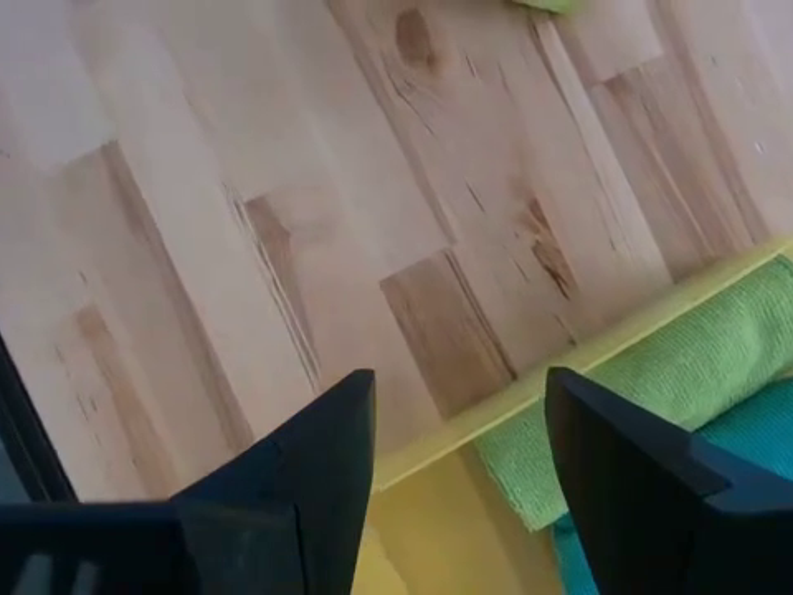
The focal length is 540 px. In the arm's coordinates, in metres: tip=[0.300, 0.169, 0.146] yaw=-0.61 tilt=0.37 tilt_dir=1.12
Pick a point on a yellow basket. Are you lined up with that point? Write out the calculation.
Yellow basket: at (423, 521)
Going straight down, the gripper lands at: (448, 338)
Offset right in the picture ≈ -0.012 m
Offset up in the picture ≈ -0.089 m
Picture right, in the arm's axes = (cos(yaw), sin(yaw)) = (cos(-0.61), sin(-0.61)) = (0.820, -0.573)
Picture up, in the arm's axes = (-sin(yaw), cos(yaw)) = (0.573, 0.820)
Move = offset right × picture right + offset up × picture up = -0.012 × (0.820, -0.573) + (-0.089) × (0.573, 0.820) = (-0.061, -0.066) m
New position = tip + move = (0.300, 0.169) + (-0.061, -0.066) = (0.239, 0.103) m
Distance to move = √((-0.061)² + (-0.066)²) = 0.090 m
Lined up (within 0.02 m)? 0.090 ≥ 0.02, so no
